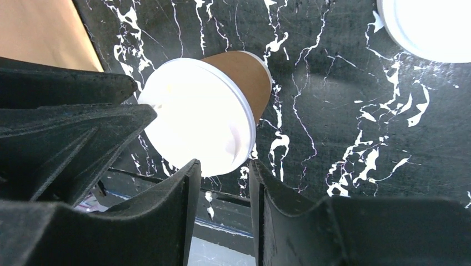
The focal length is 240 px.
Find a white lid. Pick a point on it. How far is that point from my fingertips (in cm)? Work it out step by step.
Where the fingertips would meet: at (223, 164), depth ~ 14.9 cm
White lid: at (201, 128), depth ~ 15.9 cm
Ahead = object depth - fingertip depth = 15.9 - 14.9 = 1.0 cm
Right of the fingertips ~ -1.5 cm
Down from the fingertips ~ -2.2 cm
Distance = sqrt(ahead**2 + right**2 + down**2) = sqrt(1.0**2 + (-1.5)**2 + (-2.2)**2) = 2.8 cm
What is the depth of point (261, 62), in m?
0.223
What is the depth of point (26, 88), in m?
0.130
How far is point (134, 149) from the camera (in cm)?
39.2
